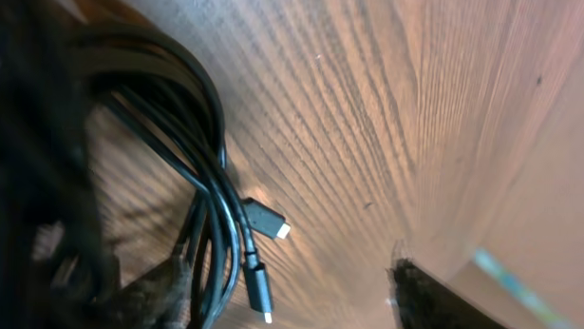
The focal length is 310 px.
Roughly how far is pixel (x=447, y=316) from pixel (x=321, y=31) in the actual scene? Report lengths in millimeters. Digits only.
116

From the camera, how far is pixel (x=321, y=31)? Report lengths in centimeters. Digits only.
13.5

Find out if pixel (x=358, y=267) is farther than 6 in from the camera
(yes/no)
yes

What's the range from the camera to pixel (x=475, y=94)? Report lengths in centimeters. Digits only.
25.6

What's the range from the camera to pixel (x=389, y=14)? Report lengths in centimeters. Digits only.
15.1

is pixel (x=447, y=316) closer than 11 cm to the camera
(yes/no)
yes

